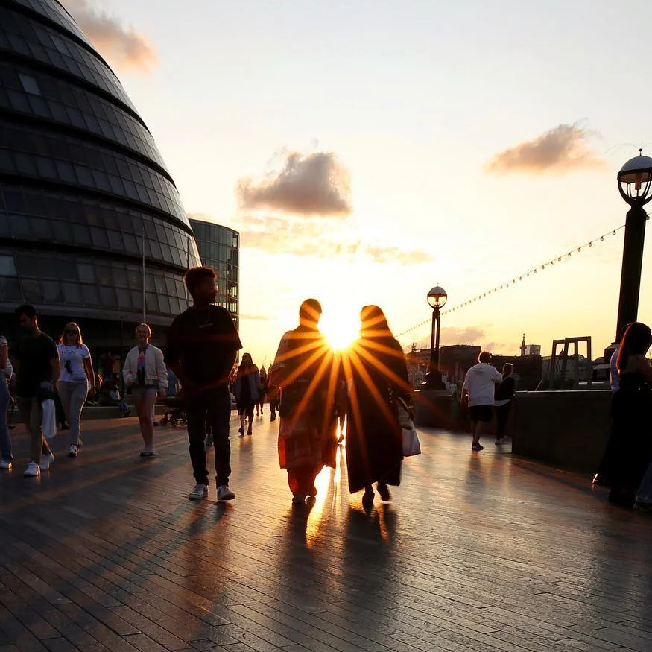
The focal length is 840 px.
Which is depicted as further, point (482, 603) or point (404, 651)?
point (482, 603)

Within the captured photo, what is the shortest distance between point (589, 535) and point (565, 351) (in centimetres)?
2537

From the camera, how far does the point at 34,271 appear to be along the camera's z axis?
42045 mm

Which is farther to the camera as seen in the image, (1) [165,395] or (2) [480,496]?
(1) [165,395]

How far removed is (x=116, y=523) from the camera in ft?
22.7

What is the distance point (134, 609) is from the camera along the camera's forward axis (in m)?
4.36

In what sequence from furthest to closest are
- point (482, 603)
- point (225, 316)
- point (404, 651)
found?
point (225, 316), point (482, 603), point (404, 651)

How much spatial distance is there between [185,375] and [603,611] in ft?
17.2

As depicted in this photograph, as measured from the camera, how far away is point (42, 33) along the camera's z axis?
155 feet

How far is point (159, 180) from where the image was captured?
52.6 m

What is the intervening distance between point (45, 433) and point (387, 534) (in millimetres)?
7831

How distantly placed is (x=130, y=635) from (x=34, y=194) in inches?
1661

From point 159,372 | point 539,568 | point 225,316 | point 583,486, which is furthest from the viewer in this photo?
point 159,372

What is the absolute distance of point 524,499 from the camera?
9.13 meters

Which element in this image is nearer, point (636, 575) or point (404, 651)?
point (404, 651)

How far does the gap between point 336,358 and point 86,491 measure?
3.03 meters

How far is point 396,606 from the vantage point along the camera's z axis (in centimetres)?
448

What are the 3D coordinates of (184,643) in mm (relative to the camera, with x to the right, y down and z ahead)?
(-640, 1435, 3804)

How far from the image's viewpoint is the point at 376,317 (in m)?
9.01

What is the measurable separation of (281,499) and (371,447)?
3.58 ft

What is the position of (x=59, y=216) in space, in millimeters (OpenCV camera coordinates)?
(-13952, -5731, 43593)

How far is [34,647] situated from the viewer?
3715 mm

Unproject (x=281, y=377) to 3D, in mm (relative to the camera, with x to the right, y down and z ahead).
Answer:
(-476, 546, 8906)
